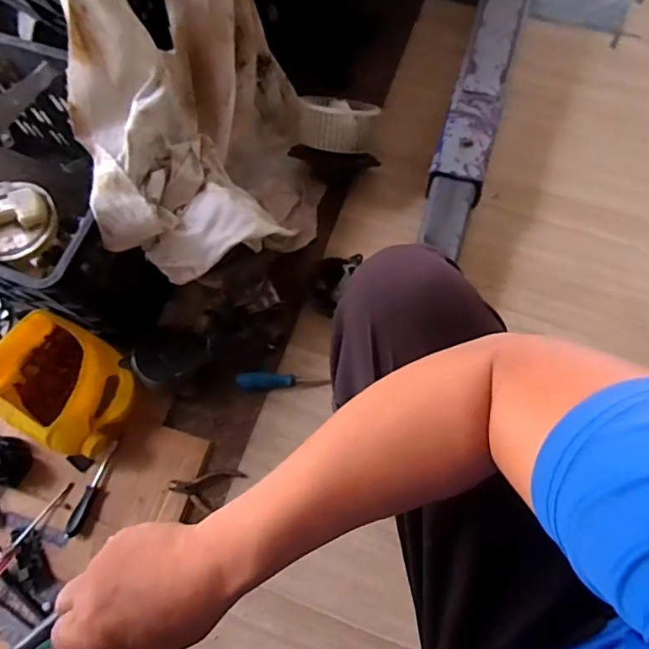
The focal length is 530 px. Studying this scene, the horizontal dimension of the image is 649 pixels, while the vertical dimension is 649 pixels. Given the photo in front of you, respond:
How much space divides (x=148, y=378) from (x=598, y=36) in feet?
3.573

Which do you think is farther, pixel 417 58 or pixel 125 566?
pixel 417 58

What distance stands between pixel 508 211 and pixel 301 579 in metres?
0.731

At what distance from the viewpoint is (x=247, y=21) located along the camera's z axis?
2.938ft

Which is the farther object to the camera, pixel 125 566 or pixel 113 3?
pixel 113 3

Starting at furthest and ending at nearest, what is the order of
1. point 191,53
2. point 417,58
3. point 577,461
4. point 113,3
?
point 417,58 > point 191,53 > point 113,3 > point 577,461

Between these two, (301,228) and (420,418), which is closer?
(420,418)

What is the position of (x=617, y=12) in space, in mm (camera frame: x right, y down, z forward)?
(613, -649, 1134)

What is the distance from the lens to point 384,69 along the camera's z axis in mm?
1207

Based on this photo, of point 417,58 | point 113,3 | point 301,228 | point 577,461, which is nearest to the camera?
point 577,461

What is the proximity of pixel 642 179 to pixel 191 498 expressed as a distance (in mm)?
997

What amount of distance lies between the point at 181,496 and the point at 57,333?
0.370 meters

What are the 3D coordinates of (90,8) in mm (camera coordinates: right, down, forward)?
(-316, -423, 739)

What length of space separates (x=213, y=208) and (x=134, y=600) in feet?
1.913

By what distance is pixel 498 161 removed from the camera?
3.360 ft

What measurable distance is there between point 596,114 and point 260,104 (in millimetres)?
648

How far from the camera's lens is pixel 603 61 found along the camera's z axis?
1.070 m

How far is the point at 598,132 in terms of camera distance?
1030mm

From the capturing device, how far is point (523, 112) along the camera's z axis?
104.1cm

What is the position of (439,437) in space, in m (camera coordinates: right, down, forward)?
(0.072, 0.071, 0.322)

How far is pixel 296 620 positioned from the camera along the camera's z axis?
0.752m

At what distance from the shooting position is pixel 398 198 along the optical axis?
3.296ft

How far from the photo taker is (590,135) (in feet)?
3.377
